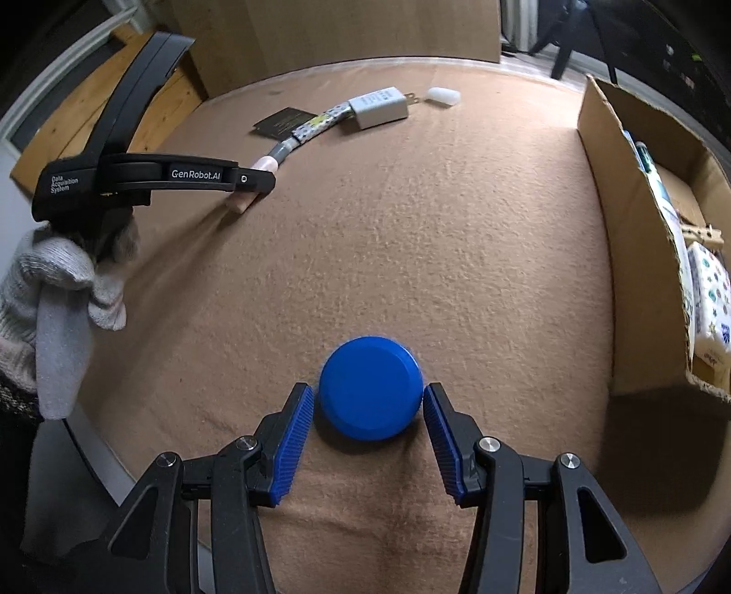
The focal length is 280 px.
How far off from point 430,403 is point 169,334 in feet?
0.652

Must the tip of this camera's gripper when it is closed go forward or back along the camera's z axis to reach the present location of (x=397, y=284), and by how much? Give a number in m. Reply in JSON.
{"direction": "forward", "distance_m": 0.025}

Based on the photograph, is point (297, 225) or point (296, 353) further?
point (297, 225)

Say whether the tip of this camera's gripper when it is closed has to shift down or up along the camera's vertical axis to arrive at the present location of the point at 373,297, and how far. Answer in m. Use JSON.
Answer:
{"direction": "up", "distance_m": 0.047}

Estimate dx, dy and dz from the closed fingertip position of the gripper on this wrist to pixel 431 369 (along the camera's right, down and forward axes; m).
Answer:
(0.030, -0.011, 0.006)

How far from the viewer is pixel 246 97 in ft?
1.060

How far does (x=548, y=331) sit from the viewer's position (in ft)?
0.416

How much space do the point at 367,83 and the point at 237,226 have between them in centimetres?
23.2

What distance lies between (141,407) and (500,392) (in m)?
0.258

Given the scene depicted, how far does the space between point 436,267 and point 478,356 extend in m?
0.054

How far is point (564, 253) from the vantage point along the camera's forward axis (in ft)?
0.450

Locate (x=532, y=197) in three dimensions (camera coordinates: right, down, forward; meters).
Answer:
(0.112, -0.081, 0.154)

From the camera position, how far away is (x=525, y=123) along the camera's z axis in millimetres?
179

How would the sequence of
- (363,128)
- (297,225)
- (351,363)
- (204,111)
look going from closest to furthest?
(351,363) < (297,225) < (363,128) < (204,111)

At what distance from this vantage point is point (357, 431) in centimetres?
11.7

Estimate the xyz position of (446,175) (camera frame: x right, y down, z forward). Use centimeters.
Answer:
(5.5, -9.9, 17.4)

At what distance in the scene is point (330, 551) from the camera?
0.112 metres

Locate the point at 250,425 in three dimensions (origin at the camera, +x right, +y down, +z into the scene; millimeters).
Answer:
(-67, 62, 145)

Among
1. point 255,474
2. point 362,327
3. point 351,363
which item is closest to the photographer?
point 255,474

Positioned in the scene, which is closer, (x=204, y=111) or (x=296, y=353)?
(x=296, y=353)

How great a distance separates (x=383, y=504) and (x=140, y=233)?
0.374 metres

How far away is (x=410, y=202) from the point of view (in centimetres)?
17.1

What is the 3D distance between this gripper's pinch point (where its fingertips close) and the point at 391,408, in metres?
0.016

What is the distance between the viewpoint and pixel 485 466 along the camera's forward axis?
67mm

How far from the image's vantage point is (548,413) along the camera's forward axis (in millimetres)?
114

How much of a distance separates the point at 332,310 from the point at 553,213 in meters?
0.157

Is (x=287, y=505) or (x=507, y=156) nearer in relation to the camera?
(x=287, y=505)
